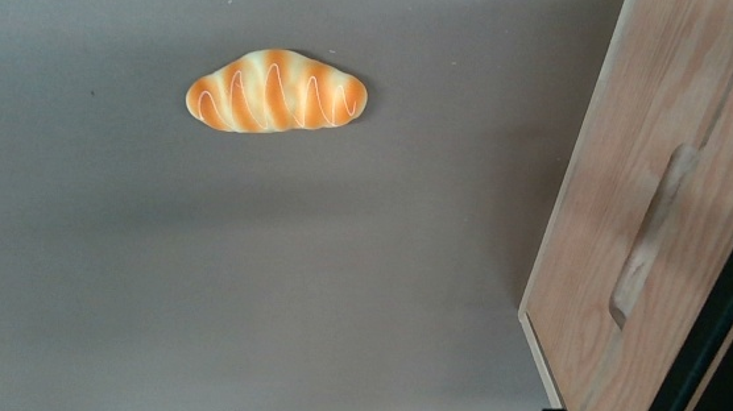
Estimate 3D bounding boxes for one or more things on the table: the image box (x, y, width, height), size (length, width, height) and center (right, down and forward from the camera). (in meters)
- orange striped bread: [186, 49, 182, 84]; [0.132, 0.057, 0.037]; [-0.067, -0.090, 0.412] m

